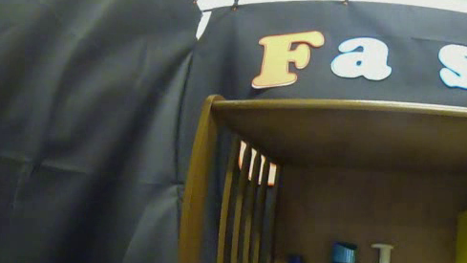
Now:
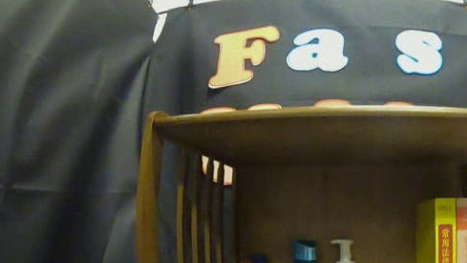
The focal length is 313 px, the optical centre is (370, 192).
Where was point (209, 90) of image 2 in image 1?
[252, 90]
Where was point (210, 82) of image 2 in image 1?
[254, 82]
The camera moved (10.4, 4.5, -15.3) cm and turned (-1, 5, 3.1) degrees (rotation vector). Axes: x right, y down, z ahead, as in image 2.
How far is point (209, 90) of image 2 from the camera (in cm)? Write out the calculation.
Same point in image 1: (252, 90)
Lens distortion: too large to triangulate
Depth ≈ 117.7 cm
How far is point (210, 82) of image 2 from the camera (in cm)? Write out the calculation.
Same point in image 1: (254, 82)
Lens distortion: too large to triangulate
Depth ≈ 117.6 cm
